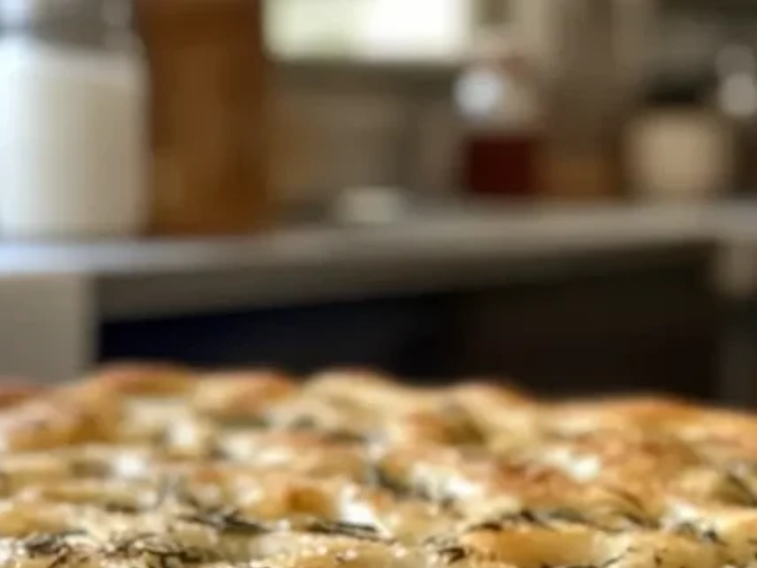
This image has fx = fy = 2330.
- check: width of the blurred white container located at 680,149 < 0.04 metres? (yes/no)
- No.
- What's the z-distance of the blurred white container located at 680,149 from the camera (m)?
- 1.87 metres from the camera.
